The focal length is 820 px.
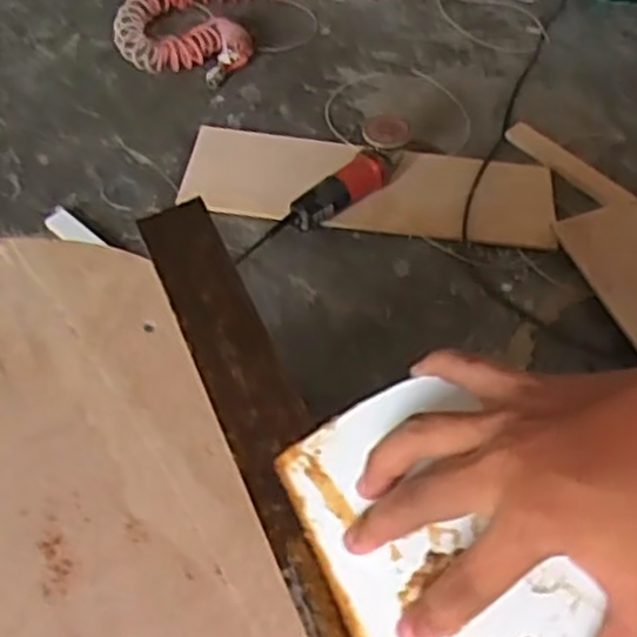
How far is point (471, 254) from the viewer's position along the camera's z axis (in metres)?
1.42

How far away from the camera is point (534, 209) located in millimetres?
1471

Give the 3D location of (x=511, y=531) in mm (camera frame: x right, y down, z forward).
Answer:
(72, 78, 315)

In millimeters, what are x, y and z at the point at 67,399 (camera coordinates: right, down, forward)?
(-134, 42, 445)

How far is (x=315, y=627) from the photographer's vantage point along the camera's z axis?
38.7cm

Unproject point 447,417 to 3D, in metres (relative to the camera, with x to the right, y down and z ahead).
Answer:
(0.054, 0.041, 0.353)

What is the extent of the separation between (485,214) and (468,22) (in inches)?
23.46

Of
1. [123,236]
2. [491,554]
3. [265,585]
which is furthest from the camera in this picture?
[123,236]

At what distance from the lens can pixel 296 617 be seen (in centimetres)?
38.9

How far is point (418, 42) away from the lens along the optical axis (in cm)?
174.4

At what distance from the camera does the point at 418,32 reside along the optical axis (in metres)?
1.75

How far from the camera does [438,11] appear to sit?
5.899ft

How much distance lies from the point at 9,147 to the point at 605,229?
1.11 meters

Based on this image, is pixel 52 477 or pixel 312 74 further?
pixel 312 74

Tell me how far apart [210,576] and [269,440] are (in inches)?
2.85

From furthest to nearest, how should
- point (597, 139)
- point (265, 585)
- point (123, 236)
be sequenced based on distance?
point (597, 139), point (123, 236), point (265, 585)

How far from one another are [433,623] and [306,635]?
70mm

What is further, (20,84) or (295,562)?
(20,84)

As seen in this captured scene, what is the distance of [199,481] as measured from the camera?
423mm

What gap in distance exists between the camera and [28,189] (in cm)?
146.2

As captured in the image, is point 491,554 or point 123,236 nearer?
point 491,554

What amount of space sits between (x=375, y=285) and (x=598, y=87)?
0.74m

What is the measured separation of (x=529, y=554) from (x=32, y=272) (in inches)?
12.79
